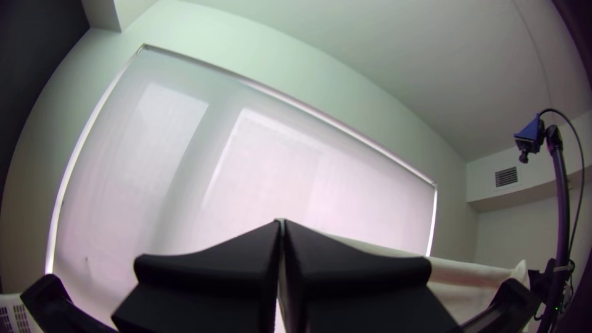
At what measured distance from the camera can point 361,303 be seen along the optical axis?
39mm

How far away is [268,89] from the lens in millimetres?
894

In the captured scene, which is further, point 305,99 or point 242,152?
point 305,99

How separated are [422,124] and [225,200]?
1306 mm

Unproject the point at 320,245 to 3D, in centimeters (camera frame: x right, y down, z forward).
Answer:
(1.2, 2.4, 6.4)

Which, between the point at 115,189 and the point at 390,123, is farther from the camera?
the point at 390,123

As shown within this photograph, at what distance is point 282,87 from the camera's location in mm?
942

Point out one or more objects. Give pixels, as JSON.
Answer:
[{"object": "t-shirt", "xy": [462, 280]}]

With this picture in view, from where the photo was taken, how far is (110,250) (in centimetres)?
57.5

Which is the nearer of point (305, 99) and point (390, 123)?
point (305, 99)

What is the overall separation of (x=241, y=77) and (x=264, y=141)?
1.057ft

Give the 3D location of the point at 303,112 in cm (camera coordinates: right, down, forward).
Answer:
(9.8, -25.8, 92.1)

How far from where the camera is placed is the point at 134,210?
646mm

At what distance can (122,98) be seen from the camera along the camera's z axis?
2.341ft

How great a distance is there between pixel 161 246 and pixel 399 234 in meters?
1.067

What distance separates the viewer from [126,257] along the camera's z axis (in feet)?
1.944

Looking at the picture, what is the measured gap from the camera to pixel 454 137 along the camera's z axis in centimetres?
113.3

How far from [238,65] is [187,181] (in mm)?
588
